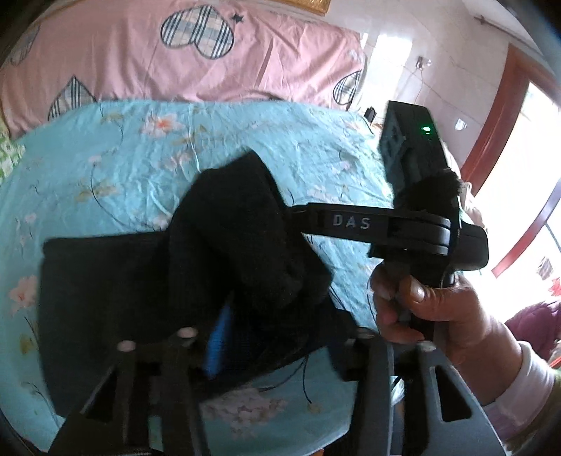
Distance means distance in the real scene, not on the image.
> How much distance lies between the spot at pixel (144,175) and the spot at pixel (457,229), point to point?
Somewhere around 38.5 cm.
> How do the spot at pixel (278,87) and the spot at pixel (405,103) compare, which is closer to the camera?
The spot at pixel (405,103), by the look of it.
> What's the as-the-crow-flies distance from the spot at pixel (278,87) to the spot at pixel (418,236)?
Approximately 64.7 cm.
> The spot at pixel (457,229) and the spot at pixel (360,85): which one is nearer to the camera?
The spot at pixel (457,229) is in front.
> Distance of the spot at pixel (144,175) from the lens?
Around 29.4 cm.
> Is it more than 17 cm from the camera to the spot at pixel (418,236)? Write 1 for yes and 0 for no.
0
> the depth at the spot at pixel (432,302)?
It's about 10.3 cm away.
> Next, the distance between the spot at pixel (432,302) and the spot at pixel (405,103).
Looks like 12.9 cm.
